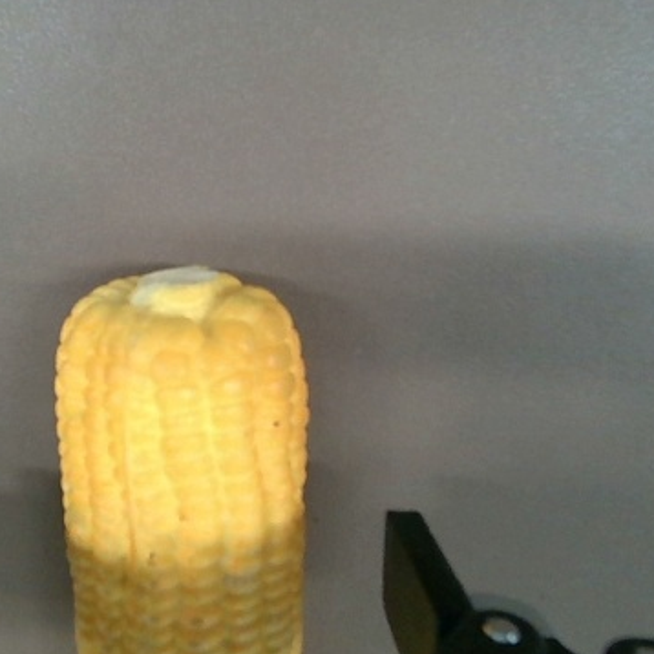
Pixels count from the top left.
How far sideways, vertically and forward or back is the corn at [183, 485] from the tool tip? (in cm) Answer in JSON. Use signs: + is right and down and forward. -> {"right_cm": 0.2, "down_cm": -2.5, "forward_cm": -3.5}
